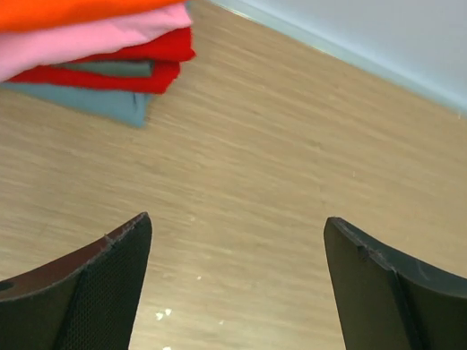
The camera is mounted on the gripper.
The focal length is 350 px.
Could you work out how far sideways the hand needs to shift to line up with the folded t-shirts seen at 69,17 (cm)? Roughly is fine. Answer: 15 cm left.
How far ahead along the tool axis is the folded t-shirts seen at 69,17 from the TCP (cm)? Roughly is fine. Answer: About 22 cm.
